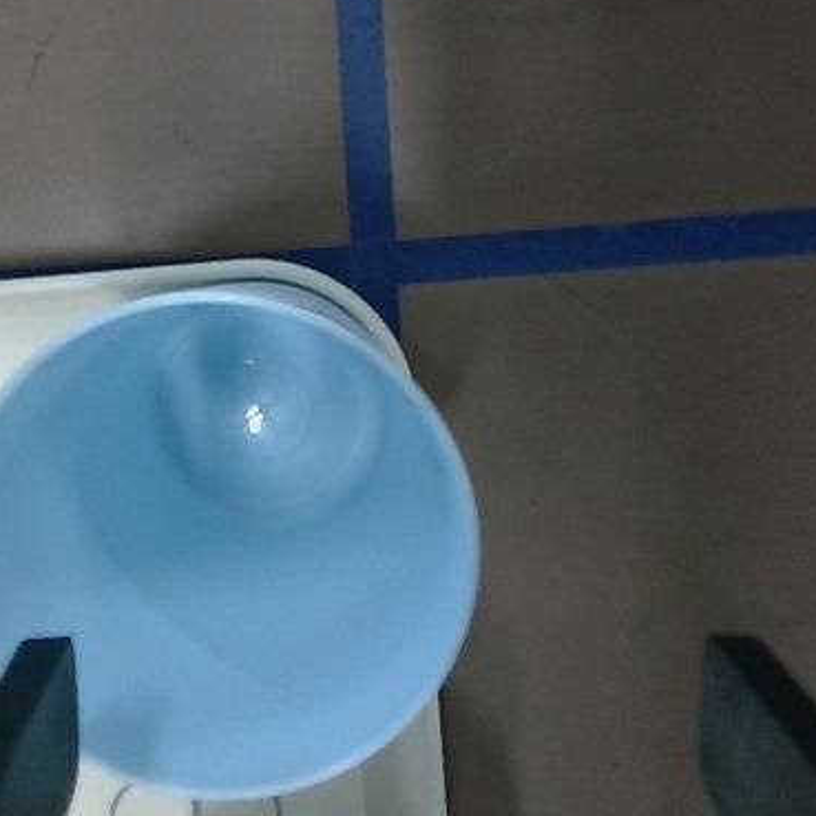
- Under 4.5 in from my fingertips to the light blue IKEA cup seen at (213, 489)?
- yes
